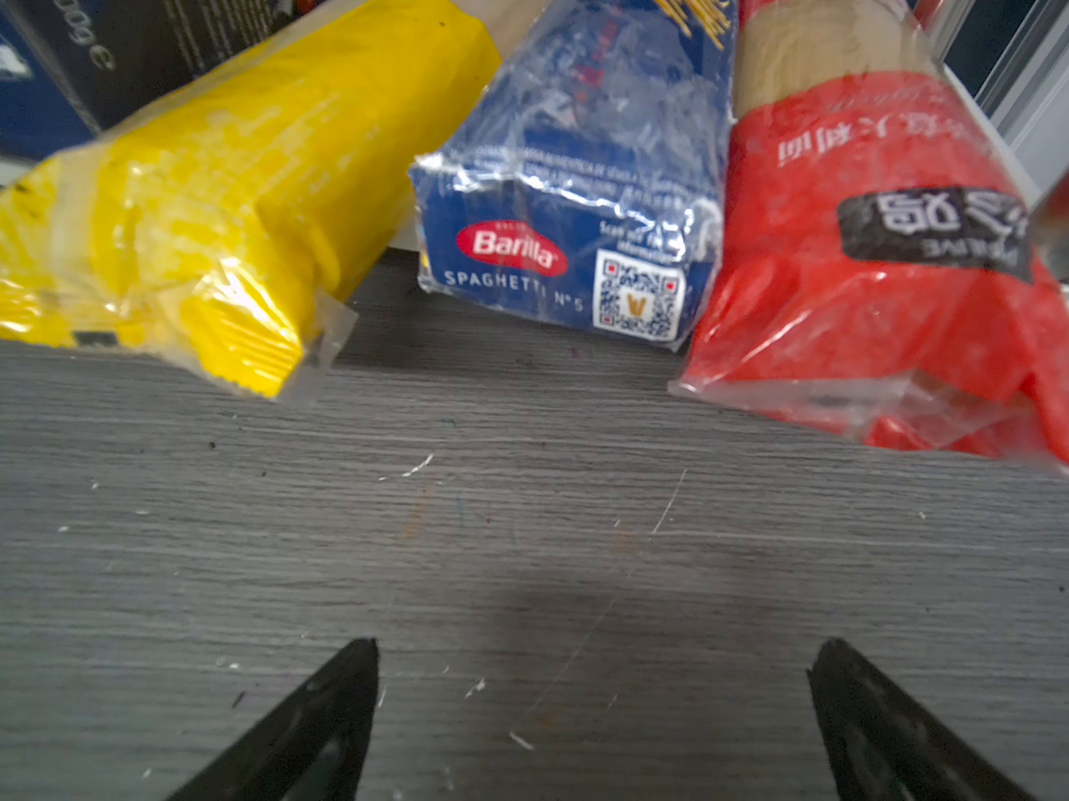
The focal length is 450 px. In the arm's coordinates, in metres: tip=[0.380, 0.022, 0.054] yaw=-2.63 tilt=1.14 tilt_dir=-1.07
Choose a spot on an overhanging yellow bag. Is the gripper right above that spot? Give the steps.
Overhanging yellow bag: at (189, 240)
Where the gripper would land: (590, 694)
Error right in the image: about -0.081 m
Error up in the image: about 0.060 m
Image right, in the arm's axes = (cos(yaw), sin(yaw)) = (cos(-2.63), sin(-2.63)) = (-0.872, -0.490)
Image up, in the arm's axes = (-sin(yaw), cos(yaw)) = (0.490, -0.872)
Move = error right * image right + error up * image up = -0.081 * (-0.872, -0.490) + 0.060 * (0.490, -0.872) = (0.100, -0.013) m
Goal = tip + move = (0.380, 0.022) + (0.100, -0.013) = (0.480, 0.009) m
Length of the move = sqrt(0.100^2 + (-0.013)^2) = 0.101 m
Lined up (within 0.02 m)? 0.101 >= 0.02, so no
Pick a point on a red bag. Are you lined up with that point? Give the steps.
Red bag: at (884, 329)
Where the gripper would land: (590, 694)
Error right in the image: about 0.051 m
Error up in the image: about 0.041 m
Image right, in the arm's axes = (cos(yaw), sin(yaw)) = (cos(-2.63), sin(-2.63)) = (-0.872, -0.490)
Image up, in the arm's axes = (-sin(yaw), cos(yaw)) = (0.490, -0.872)
Move = error right * image right + error up * image up = 0.051 * (-0.872, -0.490) + 0.041 * (0.490, -0.872) = (-0.024, -0.061) m
Goal = tip + move = (0.380, 0.022) + (-0.024, -0.061) = (0.356, -0.039) m
Length of the move = sqrt((-0.024)^2 + (-0.061)^2) = 0.066 m
Lined up (within 0.02 m)? 0.066 >= 0.02, so no
